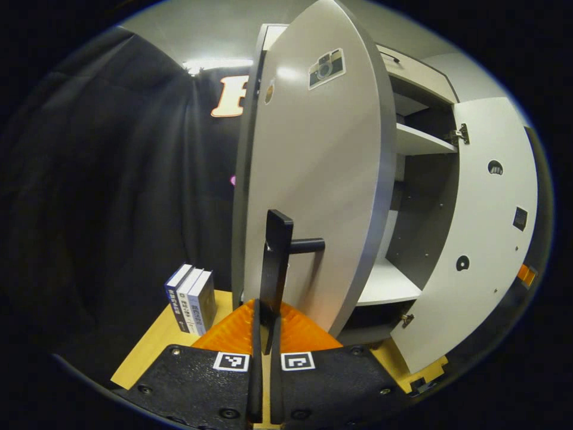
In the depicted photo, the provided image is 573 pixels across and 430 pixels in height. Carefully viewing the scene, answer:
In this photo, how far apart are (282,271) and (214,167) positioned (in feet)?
2.454

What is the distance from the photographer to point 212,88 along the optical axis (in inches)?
25.72

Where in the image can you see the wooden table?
(153, 346)

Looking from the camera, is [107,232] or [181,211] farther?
[181,211]

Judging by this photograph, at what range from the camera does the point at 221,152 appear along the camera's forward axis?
72.2cm

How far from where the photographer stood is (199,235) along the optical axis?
79.0 cm

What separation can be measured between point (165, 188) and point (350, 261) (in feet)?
2.749

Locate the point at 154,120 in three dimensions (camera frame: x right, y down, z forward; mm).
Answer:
(-586, -502, 616)

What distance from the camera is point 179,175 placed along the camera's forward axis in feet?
2.427

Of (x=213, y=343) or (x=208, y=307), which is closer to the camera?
(x=213, y=343)

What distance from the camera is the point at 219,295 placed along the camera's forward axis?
0.609 metres

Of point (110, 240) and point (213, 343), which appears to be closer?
point (213, 343)

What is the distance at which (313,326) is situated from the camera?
92mm

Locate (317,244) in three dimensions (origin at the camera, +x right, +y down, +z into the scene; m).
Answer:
(0.019, 0.020, 0.111)

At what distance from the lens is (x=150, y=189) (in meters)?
0.670

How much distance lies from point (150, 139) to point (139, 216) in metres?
0.398

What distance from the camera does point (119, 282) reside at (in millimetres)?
528

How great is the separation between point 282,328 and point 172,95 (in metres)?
1.070
